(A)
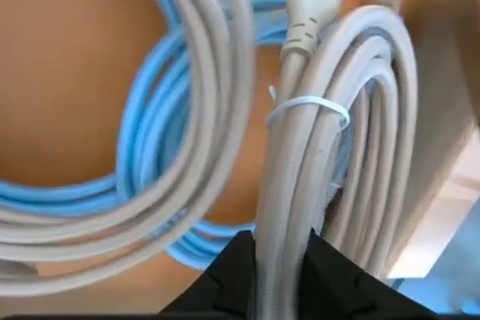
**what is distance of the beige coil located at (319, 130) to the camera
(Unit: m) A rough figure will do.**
Roughly 0.09 m from the viewpoint.

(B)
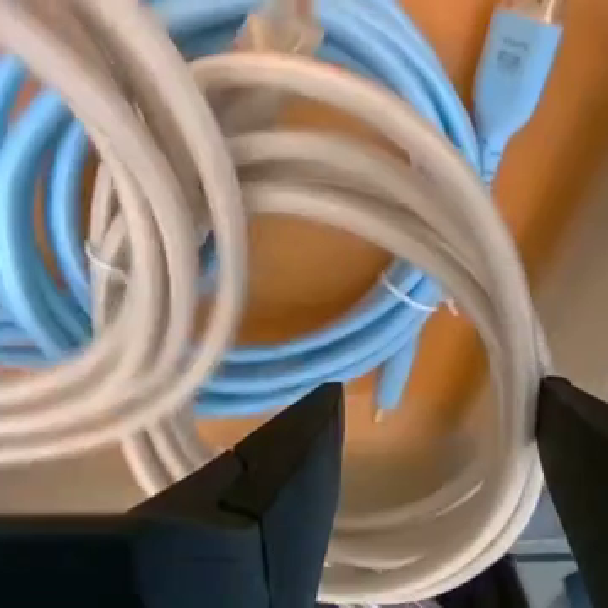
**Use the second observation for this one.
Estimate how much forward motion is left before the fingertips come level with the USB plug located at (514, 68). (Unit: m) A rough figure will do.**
Estimated 0.06 m.

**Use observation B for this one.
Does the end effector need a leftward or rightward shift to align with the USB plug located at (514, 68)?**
My answer: right.

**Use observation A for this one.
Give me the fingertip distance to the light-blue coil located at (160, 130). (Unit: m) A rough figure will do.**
It's 0.07 m.

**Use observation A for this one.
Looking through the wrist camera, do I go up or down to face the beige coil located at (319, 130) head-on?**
Direction: up.

